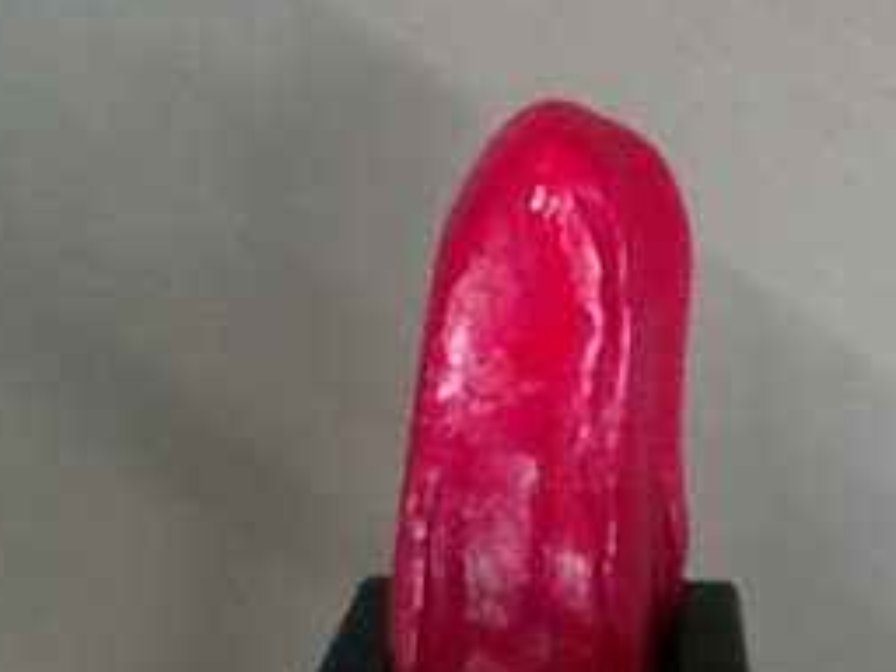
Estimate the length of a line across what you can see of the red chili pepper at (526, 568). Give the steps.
Actual size ≈ 3.0 cm
Edges: (396, 558), (682, 580)
Apparent size = √((682 − 396)² + (580 − 558)²) = 287 px
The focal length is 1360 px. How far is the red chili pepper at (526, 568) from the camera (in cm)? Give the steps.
Depth = focal length × actual size / apparent size = 1360 × 3.0 / 287 = 14.2 cm
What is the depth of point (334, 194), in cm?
22.8
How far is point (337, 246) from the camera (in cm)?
22.8
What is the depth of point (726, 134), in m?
0.23
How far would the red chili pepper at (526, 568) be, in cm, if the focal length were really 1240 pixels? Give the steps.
Depth = focal length × actual size / apparent size = 1240 × 3.0 / 287 = 13.0 cm
